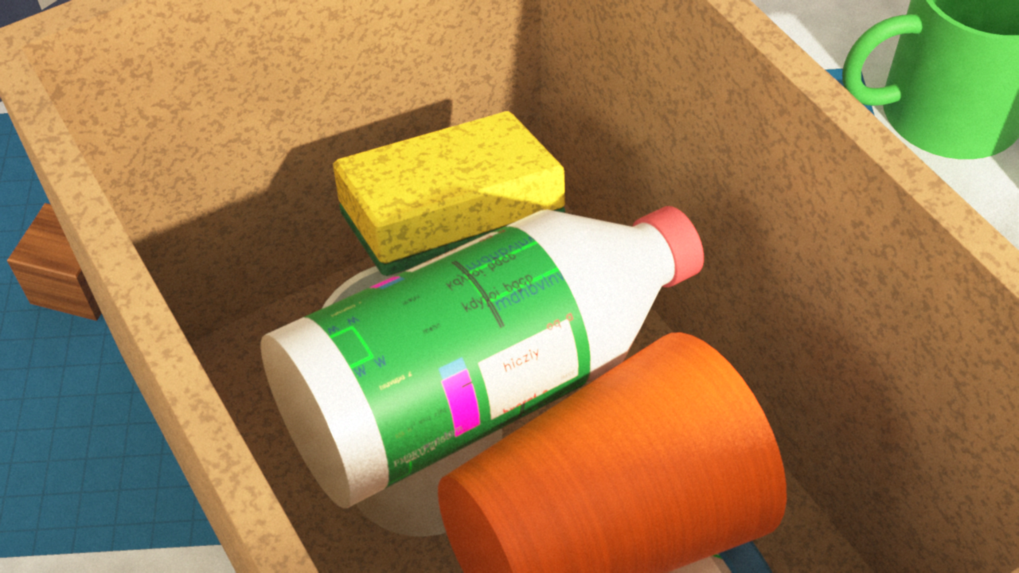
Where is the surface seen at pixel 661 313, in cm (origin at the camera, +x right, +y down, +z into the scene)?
(7.8, 1.4, 68.0)

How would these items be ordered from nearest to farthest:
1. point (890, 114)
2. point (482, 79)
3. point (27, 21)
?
point (27, 21), point (482, 79), point (890, 114)

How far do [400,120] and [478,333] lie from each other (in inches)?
8.37

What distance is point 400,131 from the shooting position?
0.65 meters

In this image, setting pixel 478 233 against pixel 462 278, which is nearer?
pixel 462 278

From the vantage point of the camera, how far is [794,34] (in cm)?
80.9

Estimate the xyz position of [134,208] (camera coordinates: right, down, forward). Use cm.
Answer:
(-16.7, -3.5, 59.0)

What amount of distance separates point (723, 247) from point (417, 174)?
139mm

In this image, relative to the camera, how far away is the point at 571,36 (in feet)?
2.06

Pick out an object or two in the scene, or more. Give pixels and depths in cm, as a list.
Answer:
- mug (947, 76): 70.4 cm
- cup (623, 473): 45.0 cm

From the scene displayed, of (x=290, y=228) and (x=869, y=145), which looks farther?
(x=290, y=228)

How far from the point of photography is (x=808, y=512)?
0.62 meters

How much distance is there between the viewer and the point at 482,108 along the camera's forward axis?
2.208 ft

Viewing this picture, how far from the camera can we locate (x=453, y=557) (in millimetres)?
607

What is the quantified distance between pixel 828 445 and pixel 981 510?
0.10 m

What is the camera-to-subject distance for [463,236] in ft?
1.85

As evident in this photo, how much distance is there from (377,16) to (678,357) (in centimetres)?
21.8

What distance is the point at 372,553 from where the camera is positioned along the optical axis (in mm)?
609
